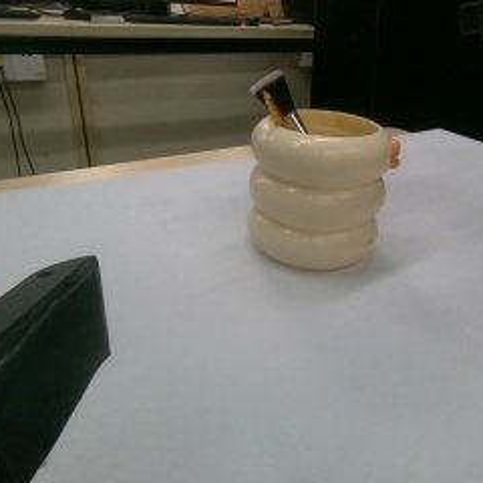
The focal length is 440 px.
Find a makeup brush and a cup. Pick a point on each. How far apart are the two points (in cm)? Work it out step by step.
Makeup brush: at (272, 85), depth ≈ 29.6 cm
Cup: at (316, 182), depth ≈ 28.4 cm
Difference across the image ≈ 7.3 cm
Depth difference = 29.6 − 28.4 = 1.2 cm
Distance = √(difference across the image² + depth difference²) = √(7.3² + 1.2²) = 7.4 cm
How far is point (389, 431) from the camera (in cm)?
20.5
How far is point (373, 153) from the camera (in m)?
0.285
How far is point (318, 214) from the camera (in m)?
0.295
